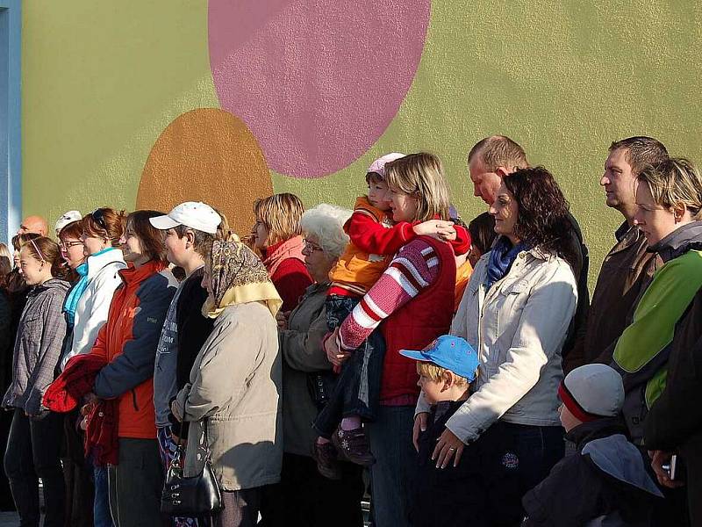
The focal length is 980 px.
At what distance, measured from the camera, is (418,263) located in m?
3.76

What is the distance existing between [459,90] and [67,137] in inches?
199

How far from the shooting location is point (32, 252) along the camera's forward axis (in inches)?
249

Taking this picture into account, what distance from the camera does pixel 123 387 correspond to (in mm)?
4629

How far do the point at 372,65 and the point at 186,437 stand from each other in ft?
9.92

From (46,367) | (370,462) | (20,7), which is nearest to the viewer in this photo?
(370,462)

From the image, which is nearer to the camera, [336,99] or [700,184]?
[700,184]

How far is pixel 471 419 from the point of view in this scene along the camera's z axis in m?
3.29

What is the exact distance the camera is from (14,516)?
6789mm

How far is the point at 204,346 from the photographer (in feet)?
13.7

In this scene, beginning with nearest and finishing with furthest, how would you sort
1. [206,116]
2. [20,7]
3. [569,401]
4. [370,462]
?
1. [569,401]
2. [370,462]
3. [206,116]
4. [20,7]

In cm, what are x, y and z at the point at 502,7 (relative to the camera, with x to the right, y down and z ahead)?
(84, -142, 545)

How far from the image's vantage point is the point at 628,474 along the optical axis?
8.74 ft

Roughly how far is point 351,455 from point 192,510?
0.70 meters

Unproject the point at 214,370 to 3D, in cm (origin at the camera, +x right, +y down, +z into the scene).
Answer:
(-56, 44, 404)

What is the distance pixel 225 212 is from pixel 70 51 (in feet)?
9.60

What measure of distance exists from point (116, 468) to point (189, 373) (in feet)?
2.40

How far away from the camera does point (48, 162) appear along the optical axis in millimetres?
9750

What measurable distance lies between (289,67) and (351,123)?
2.69 ft

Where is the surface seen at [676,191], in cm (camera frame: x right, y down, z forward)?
(100, -22, 301)

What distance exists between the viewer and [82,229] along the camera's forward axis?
585cm

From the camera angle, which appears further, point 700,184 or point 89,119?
point 89,119

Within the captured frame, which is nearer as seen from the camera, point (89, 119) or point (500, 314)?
point (500, 314)
